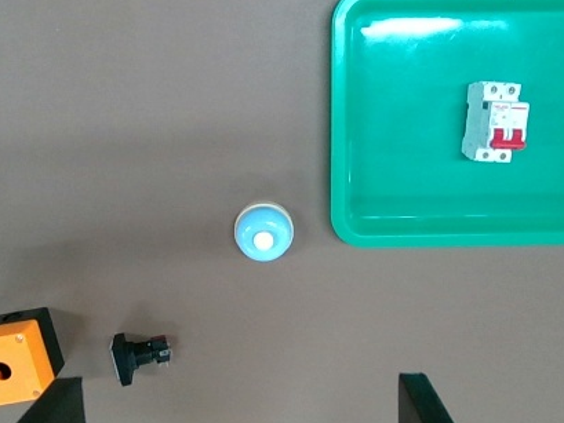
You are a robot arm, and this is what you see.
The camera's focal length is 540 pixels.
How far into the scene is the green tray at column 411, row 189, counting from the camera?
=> Somewhere near 58.0cm.
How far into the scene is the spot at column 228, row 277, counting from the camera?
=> Somewhere near 60.8cm.
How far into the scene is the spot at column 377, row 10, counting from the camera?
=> Somewhere near 52.5cm.
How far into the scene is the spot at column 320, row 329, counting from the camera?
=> Somewhere near 62.6cm.
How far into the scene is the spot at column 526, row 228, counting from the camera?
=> Somewhere near 57.2cm.
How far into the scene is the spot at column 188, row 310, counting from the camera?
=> Somewhere near 61.8cm.
